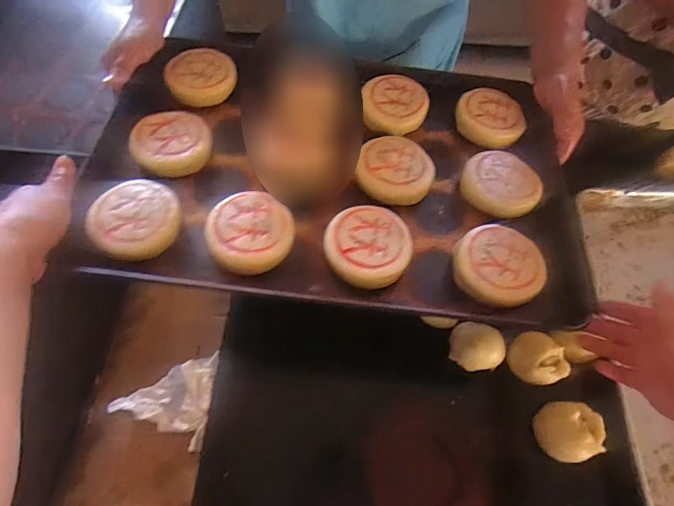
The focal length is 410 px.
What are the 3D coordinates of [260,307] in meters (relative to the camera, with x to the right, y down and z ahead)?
(-0.168, 0.121, 0.890)

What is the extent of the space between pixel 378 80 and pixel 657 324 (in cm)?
45.9

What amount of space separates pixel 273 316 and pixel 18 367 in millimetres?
615

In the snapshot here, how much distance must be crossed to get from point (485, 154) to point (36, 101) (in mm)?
739

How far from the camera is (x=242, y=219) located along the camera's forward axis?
0.47 metres

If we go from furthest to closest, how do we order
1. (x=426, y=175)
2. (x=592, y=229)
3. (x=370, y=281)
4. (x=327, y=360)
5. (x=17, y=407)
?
1. (x=327, y=360)
2. (x=592, y=229)
3. (x=426, y=175)
4. (x=370, y=281)
5. (x=17, y=407)

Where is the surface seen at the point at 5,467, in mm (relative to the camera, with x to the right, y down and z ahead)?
(-207, 134, 252)

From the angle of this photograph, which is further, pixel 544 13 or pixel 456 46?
pixel 456 46

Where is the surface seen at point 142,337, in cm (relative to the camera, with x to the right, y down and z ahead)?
(-31.7, 13.8, 65.8)

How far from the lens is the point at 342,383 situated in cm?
91.1

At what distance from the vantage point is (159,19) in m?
0.57

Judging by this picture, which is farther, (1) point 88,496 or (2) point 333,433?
(2) point 333,433

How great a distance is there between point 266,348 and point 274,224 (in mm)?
500

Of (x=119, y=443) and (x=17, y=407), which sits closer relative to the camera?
(x=17, y=407)

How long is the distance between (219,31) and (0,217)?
0.81 m

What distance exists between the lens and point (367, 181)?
1.680 feet

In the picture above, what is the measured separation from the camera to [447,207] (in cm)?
53.0

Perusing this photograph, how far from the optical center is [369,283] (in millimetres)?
450

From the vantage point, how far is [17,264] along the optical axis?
329 mm

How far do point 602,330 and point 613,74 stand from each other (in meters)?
0.52

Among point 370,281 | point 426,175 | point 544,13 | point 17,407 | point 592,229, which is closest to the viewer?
point 17,407

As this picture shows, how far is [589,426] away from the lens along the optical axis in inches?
21.20

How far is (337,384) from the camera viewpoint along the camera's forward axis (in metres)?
0.91
